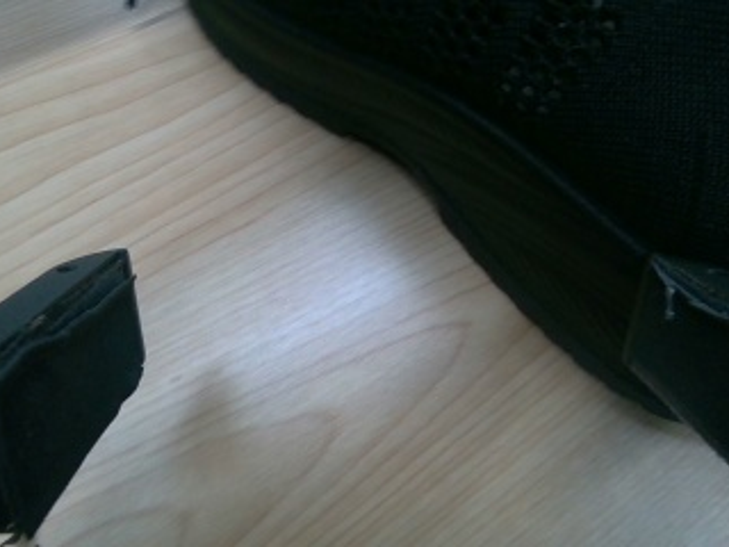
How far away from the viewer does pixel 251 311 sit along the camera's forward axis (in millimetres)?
126

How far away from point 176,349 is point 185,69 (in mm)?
95

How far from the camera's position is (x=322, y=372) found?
12.0 cm

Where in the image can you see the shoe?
(609, 137)

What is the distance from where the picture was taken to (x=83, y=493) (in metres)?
0.107

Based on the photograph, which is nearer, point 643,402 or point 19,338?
point 19,338

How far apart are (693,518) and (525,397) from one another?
43mm

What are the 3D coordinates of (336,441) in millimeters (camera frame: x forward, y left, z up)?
(114, 7, -39)

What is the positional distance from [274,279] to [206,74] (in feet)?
0.255

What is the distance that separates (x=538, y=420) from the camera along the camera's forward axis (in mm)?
118

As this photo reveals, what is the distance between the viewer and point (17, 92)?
15.3cm

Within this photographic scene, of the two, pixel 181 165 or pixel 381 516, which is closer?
pixel 381 516

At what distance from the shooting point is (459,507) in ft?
0.358

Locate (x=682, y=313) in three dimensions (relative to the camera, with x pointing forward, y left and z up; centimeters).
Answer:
(7.5, -4.8, -0.6)

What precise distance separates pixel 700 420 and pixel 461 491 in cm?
5.4

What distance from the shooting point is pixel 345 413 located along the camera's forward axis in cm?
11.6

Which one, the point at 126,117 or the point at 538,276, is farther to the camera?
the point at 126,117

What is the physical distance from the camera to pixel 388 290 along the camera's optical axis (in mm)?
130
